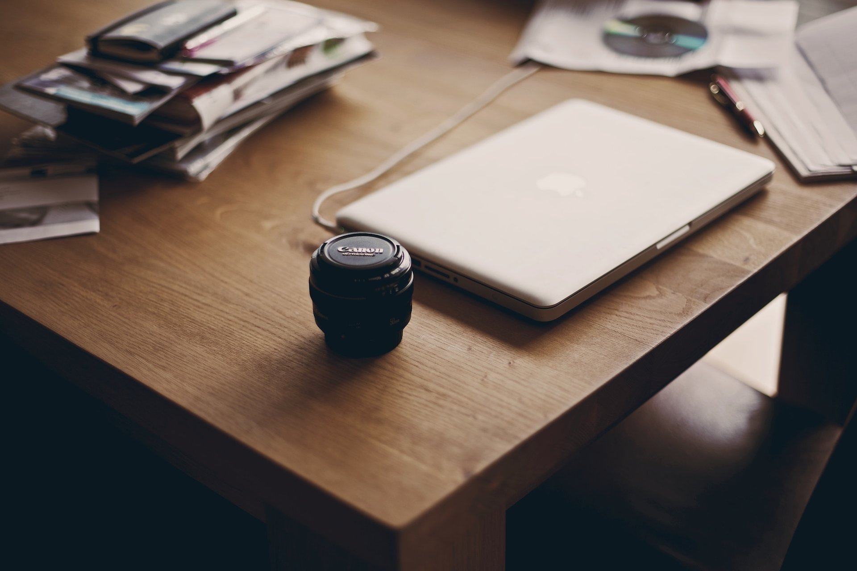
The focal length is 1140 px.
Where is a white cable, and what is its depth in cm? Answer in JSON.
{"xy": [424, 138], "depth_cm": 110.0}
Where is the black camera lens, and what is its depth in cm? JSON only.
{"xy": [362, 292], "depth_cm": 80.7}
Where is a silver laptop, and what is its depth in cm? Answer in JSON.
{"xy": [559, 205], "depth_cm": 95.6}
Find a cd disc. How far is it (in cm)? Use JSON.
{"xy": [654, 36], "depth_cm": 128.7}
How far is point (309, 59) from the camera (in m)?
1.163
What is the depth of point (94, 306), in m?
0.897
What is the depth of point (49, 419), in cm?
119.0
